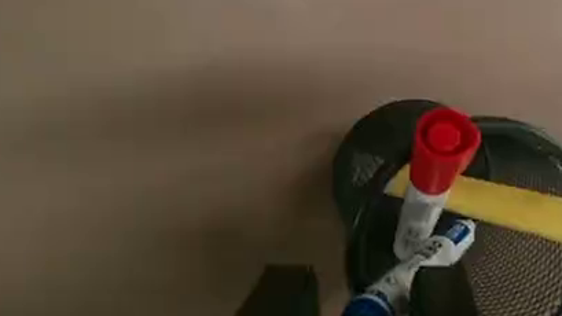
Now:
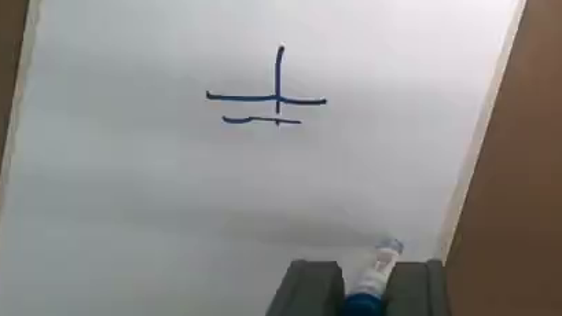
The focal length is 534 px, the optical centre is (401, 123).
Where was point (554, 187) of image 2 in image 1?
out of view
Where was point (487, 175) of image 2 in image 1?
out of view
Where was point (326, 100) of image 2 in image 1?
out of view
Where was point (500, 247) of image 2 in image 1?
out of view
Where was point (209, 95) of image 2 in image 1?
out of view
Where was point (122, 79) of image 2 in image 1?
out of view
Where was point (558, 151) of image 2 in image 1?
out of view
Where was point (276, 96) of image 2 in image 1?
out of view
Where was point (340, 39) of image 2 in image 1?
out of view
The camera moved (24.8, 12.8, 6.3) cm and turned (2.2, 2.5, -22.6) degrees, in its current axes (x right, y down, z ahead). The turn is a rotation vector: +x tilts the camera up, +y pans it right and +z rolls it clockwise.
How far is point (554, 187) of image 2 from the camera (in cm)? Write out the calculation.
In image 1: out of view, so can't triangulate
Depth by eye ~ 29.9 cm
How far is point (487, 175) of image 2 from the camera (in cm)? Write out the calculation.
In image 1: out of view, so can't triangulate
Depth by eye ~ 29.0 cm
